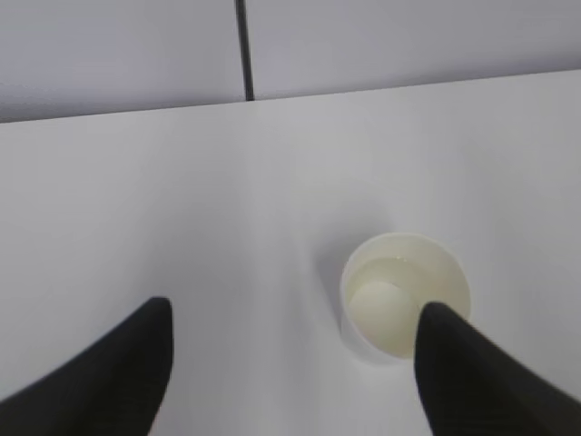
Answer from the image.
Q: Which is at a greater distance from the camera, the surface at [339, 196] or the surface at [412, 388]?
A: I think the surface at [339, 196].
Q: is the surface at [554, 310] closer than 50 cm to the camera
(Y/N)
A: Y
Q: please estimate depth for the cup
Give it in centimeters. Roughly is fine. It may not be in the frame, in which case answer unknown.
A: Around 32 cm.
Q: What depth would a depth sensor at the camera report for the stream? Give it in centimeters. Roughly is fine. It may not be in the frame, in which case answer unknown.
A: unknown
